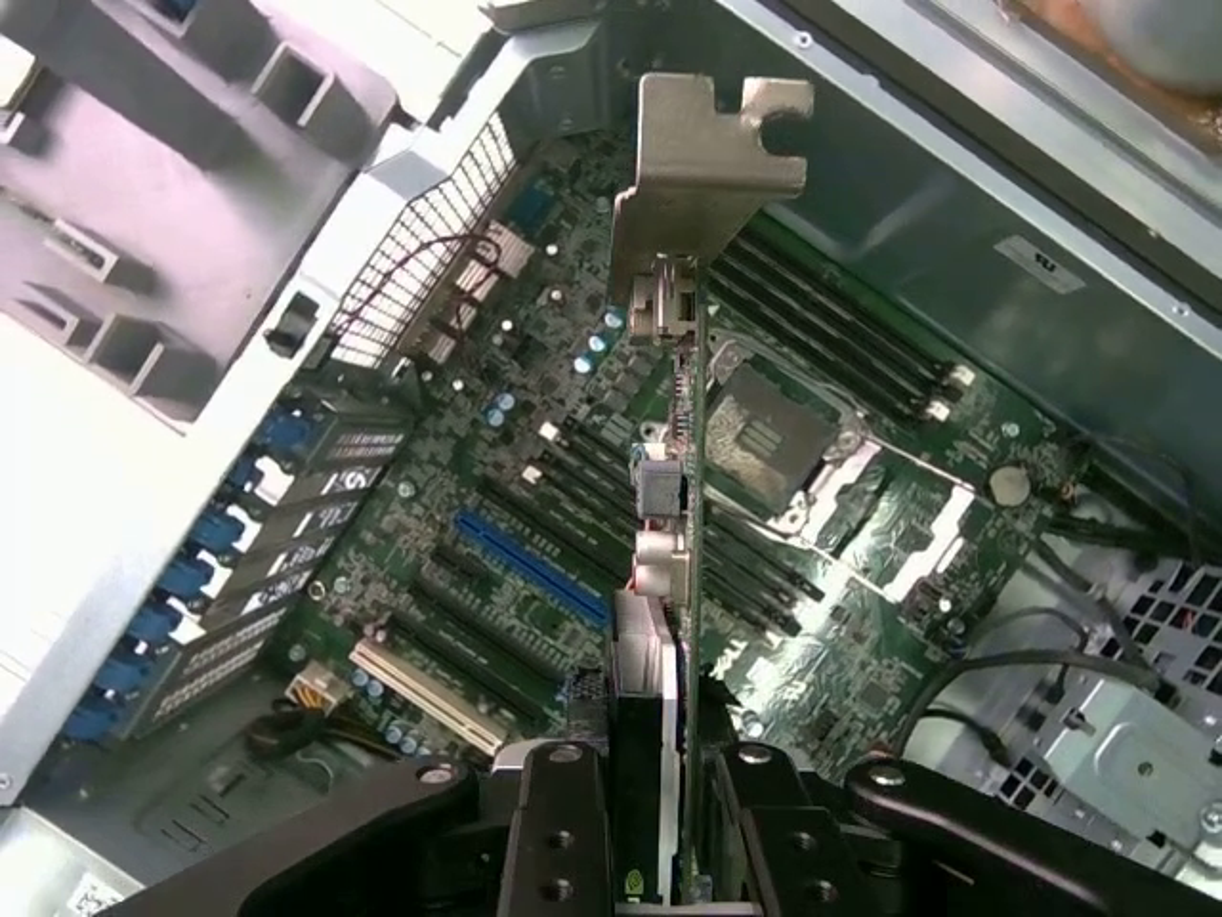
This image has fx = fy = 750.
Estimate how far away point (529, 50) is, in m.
0.23
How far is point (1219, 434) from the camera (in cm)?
27.3
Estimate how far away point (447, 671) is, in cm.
37.7
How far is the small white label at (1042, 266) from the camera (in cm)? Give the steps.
Real size ~ 2.8 cm
Edge pixels: (1004, 239), (1074, 289)
Size in pixels = sqrt((1074 - 1004)**2 + (289 - 239)**2) = 86 px
Depth = focal length * real size / size in pixels = 750 * 2.8 / 86 = 24.4 cm
